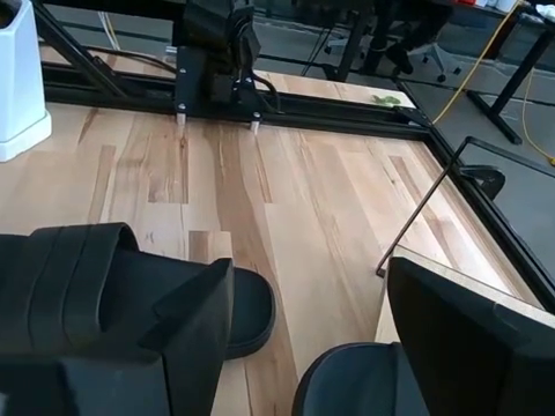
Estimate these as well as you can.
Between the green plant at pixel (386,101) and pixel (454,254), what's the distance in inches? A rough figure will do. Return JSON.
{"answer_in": 15}
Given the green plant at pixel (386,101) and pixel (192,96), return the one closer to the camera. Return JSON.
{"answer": "pixel (192,96)"}
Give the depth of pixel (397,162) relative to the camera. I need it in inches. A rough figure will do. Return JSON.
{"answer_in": 24}
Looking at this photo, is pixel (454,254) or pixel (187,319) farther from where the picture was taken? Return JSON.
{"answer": "pixel (454,254)"}
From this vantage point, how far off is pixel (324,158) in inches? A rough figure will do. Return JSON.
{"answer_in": 22}
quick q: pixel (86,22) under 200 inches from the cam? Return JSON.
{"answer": true}
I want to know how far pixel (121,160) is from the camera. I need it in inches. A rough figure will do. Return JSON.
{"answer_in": 18}
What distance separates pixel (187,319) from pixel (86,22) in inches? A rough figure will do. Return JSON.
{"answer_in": 111}
